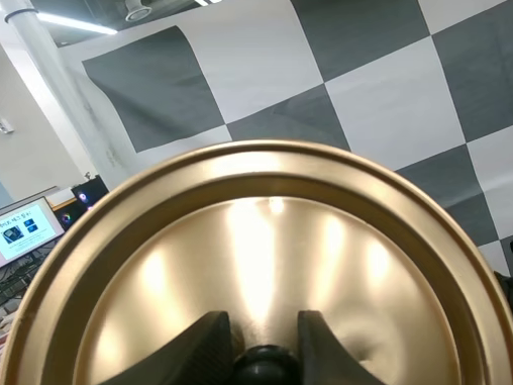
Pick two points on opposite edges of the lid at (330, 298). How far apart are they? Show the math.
Real size ≈ 16.2 cm
Edges: (41, 269), (510, 317)
Size in pixels = √((510 − 41)² + (317 − 269)²) = 471 px
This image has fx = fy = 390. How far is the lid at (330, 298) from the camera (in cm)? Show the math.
Distance = focal length × real size ÷ size in pixels = 390 × 16.2 ÷ 471 = 13.4 cm
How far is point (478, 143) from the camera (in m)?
0.565
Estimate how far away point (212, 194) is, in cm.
14.8
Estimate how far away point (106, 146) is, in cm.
59.3
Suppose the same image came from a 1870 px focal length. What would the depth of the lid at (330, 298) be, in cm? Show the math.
Distance = focal length × real size ÷ size in pixels = 1870 × 16.2 ÷ 471 = 64.3 cm
